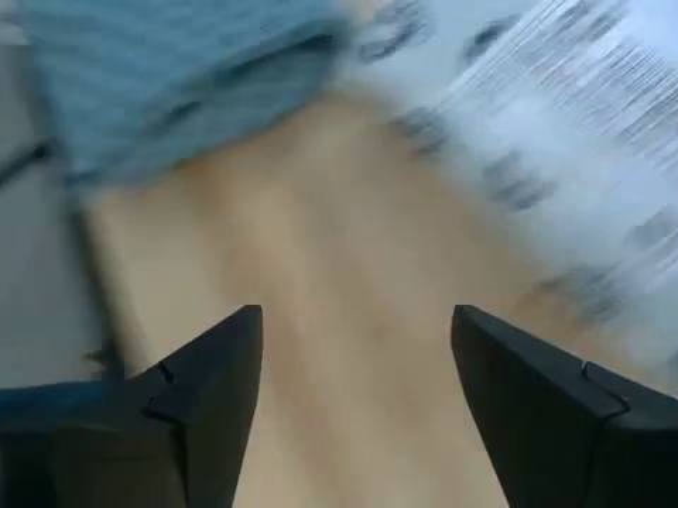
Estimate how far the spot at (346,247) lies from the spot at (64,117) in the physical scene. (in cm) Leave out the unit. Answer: 14.7
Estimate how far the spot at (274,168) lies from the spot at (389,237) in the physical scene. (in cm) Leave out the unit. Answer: 6.6
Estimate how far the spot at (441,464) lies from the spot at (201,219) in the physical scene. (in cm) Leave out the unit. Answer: 15.8
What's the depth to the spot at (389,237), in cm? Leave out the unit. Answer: 20.5
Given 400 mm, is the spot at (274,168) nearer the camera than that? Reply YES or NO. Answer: YES
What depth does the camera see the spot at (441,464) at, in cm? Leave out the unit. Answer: 18.9
